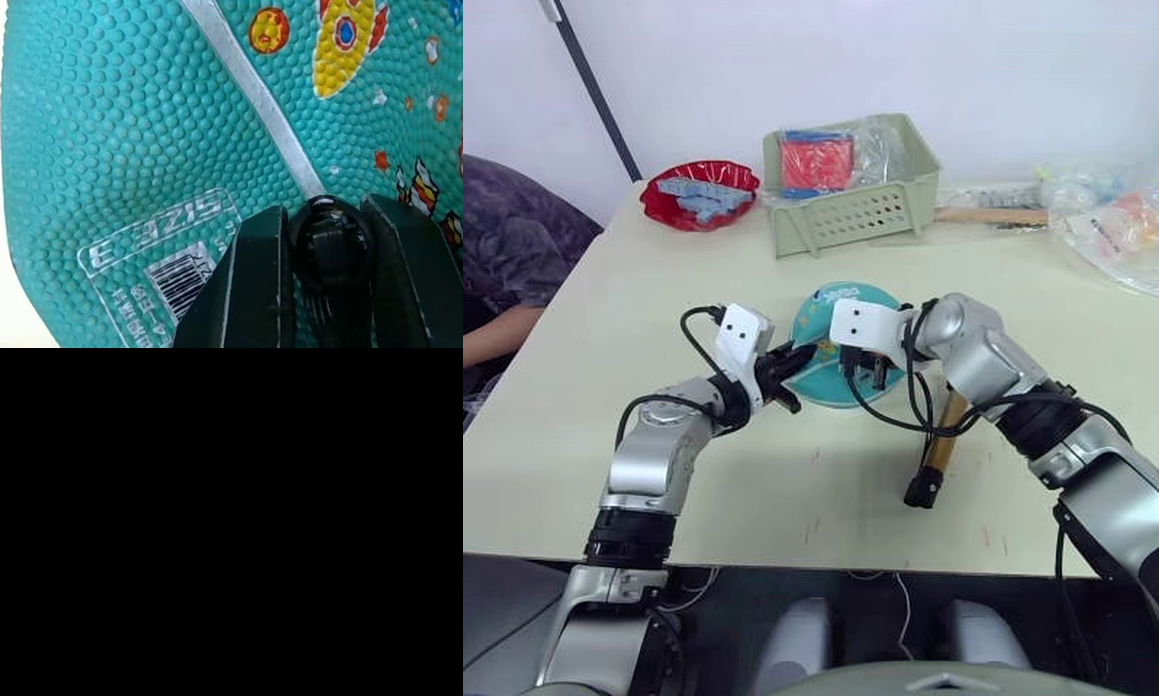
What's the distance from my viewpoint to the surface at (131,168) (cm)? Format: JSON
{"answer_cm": 9.4}
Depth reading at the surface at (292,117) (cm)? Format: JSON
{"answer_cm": 10.5}
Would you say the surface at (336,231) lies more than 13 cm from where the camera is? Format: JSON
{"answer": false}
